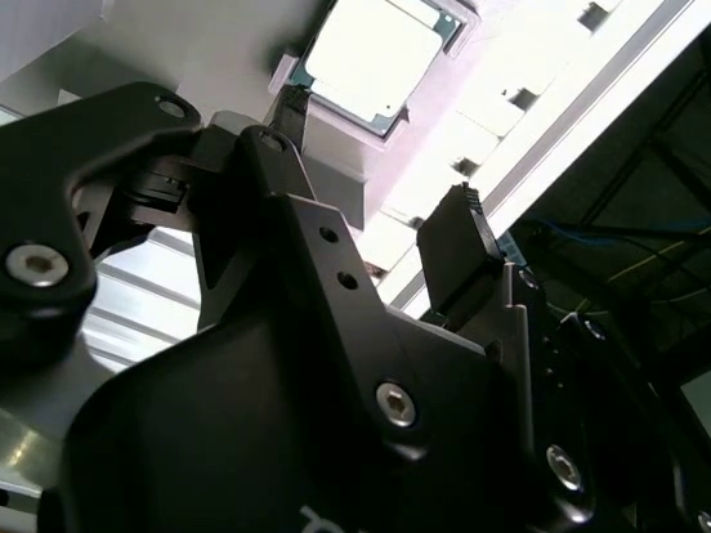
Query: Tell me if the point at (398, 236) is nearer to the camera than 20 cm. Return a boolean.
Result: false
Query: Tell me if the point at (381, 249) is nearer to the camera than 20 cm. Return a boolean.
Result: false
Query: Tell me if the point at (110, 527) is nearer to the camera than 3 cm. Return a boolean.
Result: false
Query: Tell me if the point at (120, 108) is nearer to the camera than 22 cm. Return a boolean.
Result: true
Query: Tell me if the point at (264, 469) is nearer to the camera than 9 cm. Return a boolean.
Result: true
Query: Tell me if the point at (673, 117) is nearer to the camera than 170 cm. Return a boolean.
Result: true
